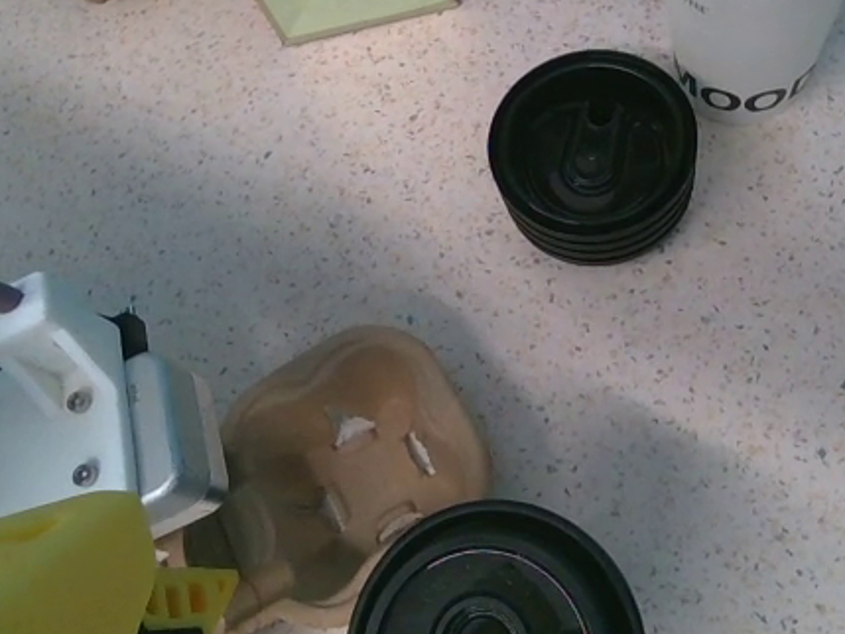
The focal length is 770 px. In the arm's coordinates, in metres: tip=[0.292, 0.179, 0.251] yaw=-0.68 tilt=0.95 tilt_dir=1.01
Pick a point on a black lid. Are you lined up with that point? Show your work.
Black lid: pixel (495, 607)
Where the gripper would land if lowered vertically: (584, 595)
Error right in the picture: about -0.025 m
Error up in the picture: about -0.003 m
Picture right, in the arm's axes = (cos(yaw), sin(yaw)) = (cos(-0.68), sin(-0.68)) = (0.778, -0.629)
Picture up, in the arm's axes = (-sin(yaw), cos(yaw)) = (0.629, 0.778)
Move = error right * picture right + error up * picture up = -0.025 * (0.778, -0.629) + (-0.003) * (0.629, 0.778) = (-0.021, 0.013) m
Target = tip + move = (0.292, 0.179) + (-0.021, 0.013) = (0.271, 0.192) m
Distance to move = sqrt((-0.021)^2 + 0.013^2) = 0.025 m
Lined up (within 0.02 m)? 0.025 >= 0.02, so no
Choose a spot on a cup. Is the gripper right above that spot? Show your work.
Cup: pixel (749, 42)
Where the gripper would land if lowered vertically: (584, 595)
Error right in the picture: about 0.080 m
Error up in the picture: about 0.209 m
Picture right, in the arm's axes = (cos(yaw), sin(yaw)) = (cos(-0.68), sin(-0.68)) = (0.778, -0.629)
Picture up, in the arm's axes = (-sin(yaw), cos(yaw)) = (0.629, 0.778)
Move = error right * picture right + error up * picture up = 0.080 * (0.778, -0.629) + 0.209 * (0.629, 0.778) = (0.194, 0.112) m
Target = tip + move = (0.292, 0.179) + (0.194, 0.112) = (0.486, 0.291) m
Distance to move = sqrt(0.194^2 + 0.112^2) = 0.224 m
Lined up (within 0.02 m)? 0.224 >= 0.02, so no
